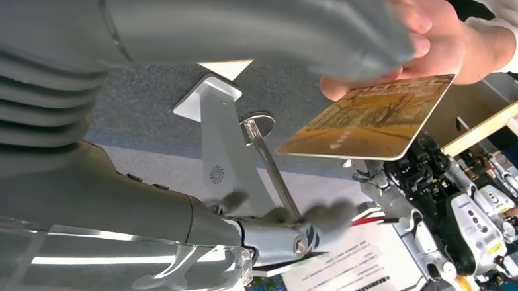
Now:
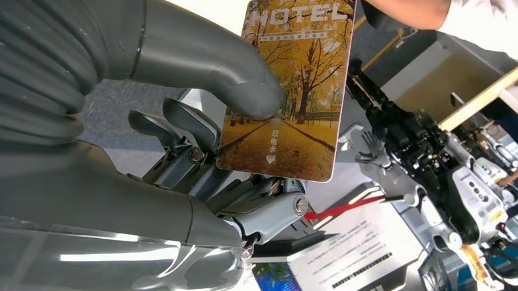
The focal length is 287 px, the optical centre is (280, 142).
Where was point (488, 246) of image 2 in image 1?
[485, 280]
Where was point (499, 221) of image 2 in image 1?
[497, 254]
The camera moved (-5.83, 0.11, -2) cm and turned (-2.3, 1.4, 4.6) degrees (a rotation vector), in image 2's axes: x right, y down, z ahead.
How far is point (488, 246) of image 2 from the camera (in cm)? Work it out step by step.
Match in image 1: (485, 280)
Lens distortion: small
With the camera's turn undone = (485, 280) rotated by (2.3, -1.4, -4.6) degrees = (481, 248)
Shift in x = 481 - 488 = -7 px, too small to triangulate
Depth by eye ≈ 160.8 cm
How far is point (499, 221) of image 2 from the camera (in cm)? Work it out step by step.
Match in image 1: (497, 254)
Lens distortion: small
With the camera's turn undone = (497, 254) rotated by (2.3, -1.4, -4.6) degrees = (491, 222)
Shift in x = 491 - 499 = -8 px, too small to triangulate
Depth by eye ≈ 159.3 cm
